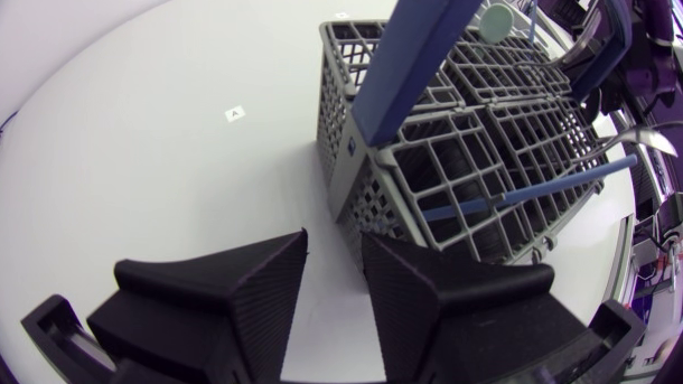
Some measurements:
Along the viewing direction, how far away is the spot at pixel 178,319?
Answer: Close to 1.4 inches.
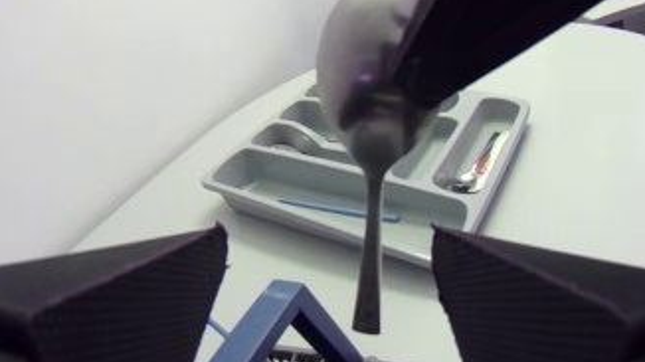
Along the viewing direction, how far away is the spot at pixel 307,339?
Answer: Close to 8.4 inches.
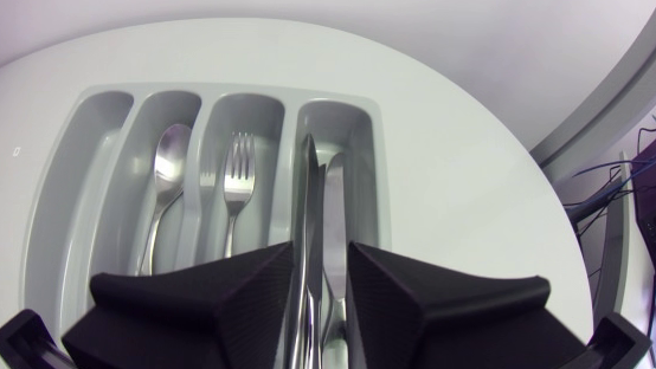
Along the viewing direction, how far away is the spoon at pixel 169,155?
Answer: Close to 7.6 inches.
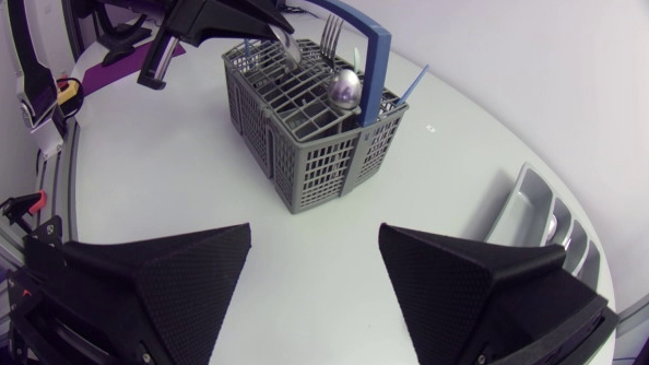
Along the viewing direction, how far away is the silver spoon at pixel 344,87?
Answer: Close to 7.5 inches.
